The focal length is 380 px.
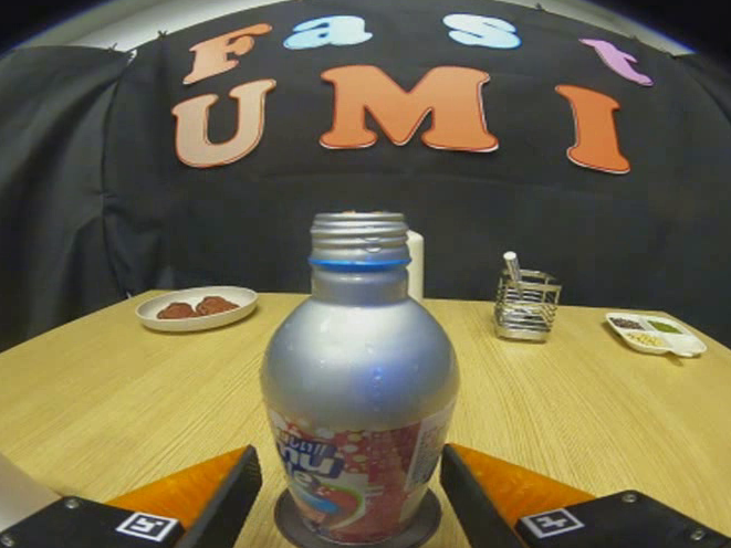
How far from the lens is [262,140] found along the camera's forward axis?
751mm

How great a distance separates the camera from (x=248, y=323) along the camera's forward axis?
1.610 feet

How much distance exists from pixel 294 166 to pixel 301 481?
78.4cm

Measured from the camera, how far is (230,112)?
2.433 ft

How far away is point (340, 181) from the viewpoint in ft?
2.442

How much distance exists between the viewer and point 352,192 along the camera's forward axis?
0.745 m

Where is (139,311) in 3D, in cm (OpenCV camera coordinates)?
(-34.9, 5.8, 48.5)

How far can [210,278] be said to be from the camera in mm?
901

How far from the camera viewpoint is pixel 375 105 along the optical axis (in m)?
0.670

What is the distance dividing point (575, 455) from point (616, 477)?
0.042 m

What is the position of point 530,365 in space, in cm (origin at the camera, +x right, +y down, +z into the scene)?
(17.3, 11.6, 33.9)

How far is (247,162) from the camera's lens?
2.551 ft

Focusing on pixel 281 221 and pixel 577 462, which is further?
pixel 281 221

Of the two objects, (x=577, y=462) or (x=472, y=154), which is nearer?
(x=577, y=462)

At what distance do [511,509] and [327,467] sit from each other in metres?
0.060

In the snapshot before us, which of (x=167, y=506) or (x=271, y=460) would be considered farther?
(x=271, y=460)

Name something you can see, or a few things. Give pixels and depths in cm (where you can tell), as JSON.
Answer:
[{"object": "round light wooden table", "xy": [618, 414], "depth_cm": 22.2}, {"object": "dark round coaster", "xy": [298, 537], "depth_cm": 11.1}, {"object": "white divided tray", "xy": [656, 333], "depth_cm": 39.6}, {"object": "wire mesh holder", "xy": [525, 305]}, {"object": "silver metal bottle", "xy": [358, 381], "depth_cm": 8.7}]

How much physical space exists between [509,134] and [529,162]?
89mm
